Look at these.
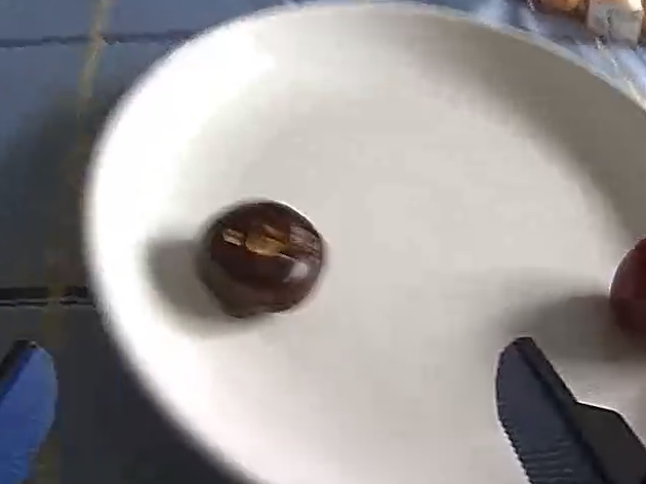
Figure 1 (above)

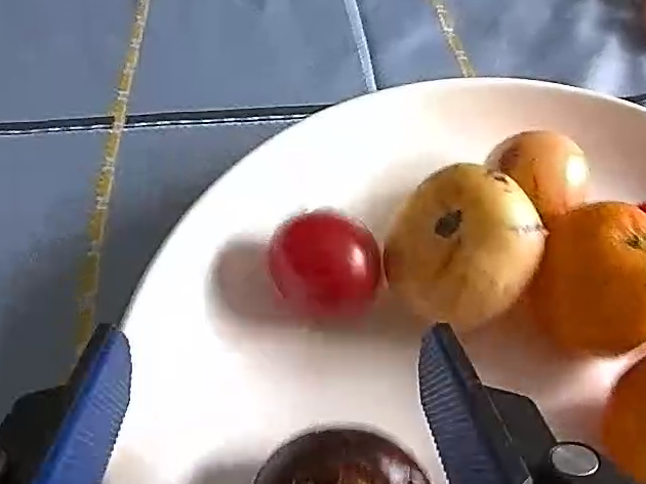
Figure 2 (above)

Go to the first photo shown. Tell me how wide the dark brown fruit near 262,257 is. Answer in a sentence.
To fit around the dark brown fruit near 262,257, the fingers should spread 1.6 inches.
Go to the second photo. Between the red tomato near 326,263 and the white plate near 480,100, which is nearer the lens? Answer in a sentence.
Checking the white plate near 480,100 against the red tomato near 326,263, the one with less depth is the red tomato.
